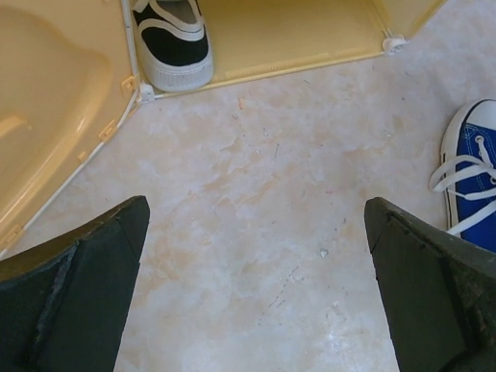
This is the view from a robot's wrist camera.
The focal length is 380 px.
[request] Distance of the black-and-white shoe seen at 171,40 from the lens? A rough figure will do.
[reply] The black-and-white shoe seen at 171,40 sits about 36 cm away.
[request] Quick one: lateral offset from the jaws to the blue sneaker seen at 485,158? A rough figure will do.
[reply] Should be 26 cm to the right.
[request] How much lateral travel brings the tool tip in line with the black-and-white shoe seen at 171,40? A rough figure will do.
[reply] Around 8 cm to the left.
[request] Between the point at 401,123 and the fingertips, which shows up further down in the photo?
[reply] The fingertips are further down in the photo.
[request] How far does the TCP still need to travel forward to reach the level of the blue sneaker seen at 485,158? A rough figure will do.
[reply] About 20 cm, forward only.
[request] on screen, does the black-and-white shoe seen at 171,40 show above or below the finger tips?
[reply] In the photo, the black-and-white shoe seen at 171,40 is above the finger tips.
